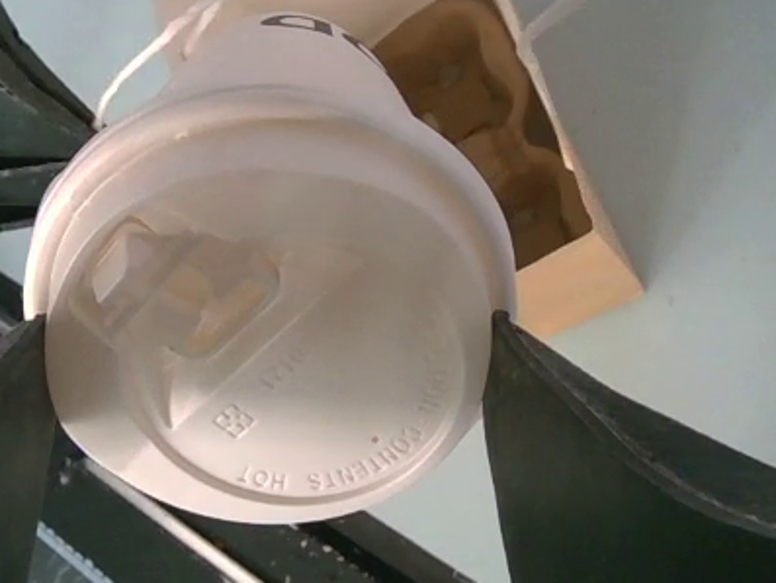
width (the white round lid): 0.073 m
the white round lid distance from viewpoint: 0.139 m
